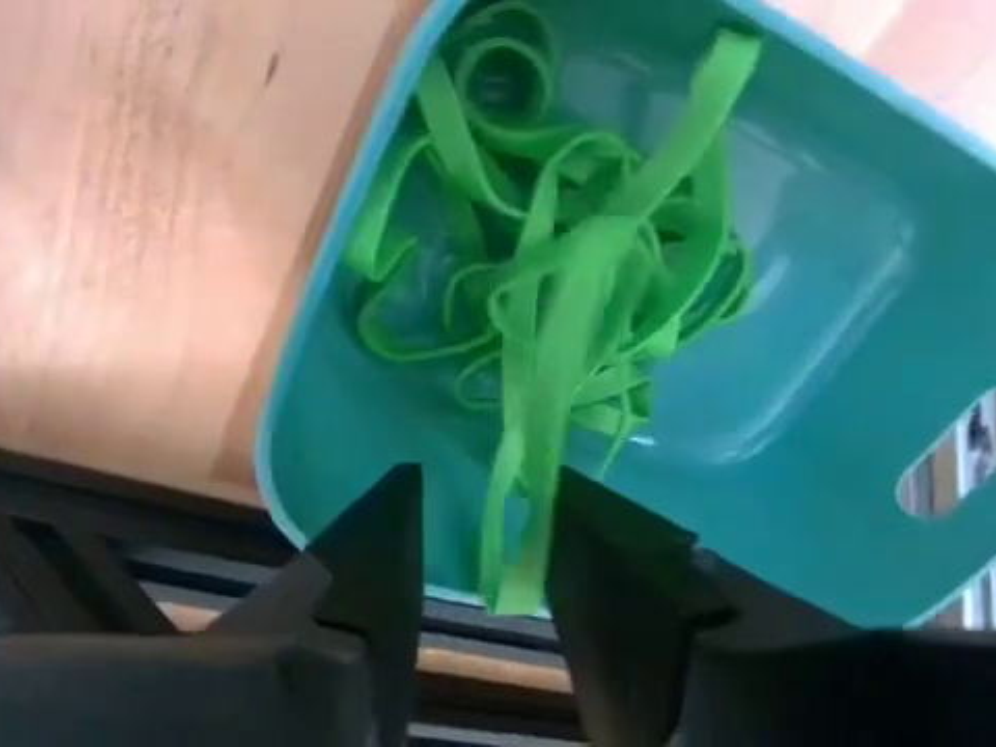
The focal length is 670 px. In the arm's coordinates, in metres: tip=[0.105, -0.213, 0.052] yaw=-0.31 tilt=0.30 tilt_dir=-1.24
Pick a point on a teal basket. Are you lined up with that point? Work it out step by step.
Teal basket: pixel (899, 229)
Spot straight below the gripper: (414, 342)
Error right in the picture ≈ 0.118 m
Error up in the picture ≈ 0.018 m
Picture right, in the arm's axes = (cos(yaw), sin(yaw)) = (cos(-0.31), sin(-0.31)) = (0.952, -0.305)
Picture up, in the arm's axes = (-sin(yaw), cos(yaw)) = (0.305, 0.952)
Move = error right * picture right + error up * picture up = 0.118 * (0.952, -0.305) + 0.018 * (0.305, 0.952) = (0.118, -0.019) m
Goal = tip + move = (0.105, -0.213) + (0.118, -0.019) = (0.223, -0.232) m
Length of the move = sqrt(0.118^2 + (-0.019)^2) = 0.120 m
Lined up (within 0.02 m)? 0.120 >= 0.02, so no
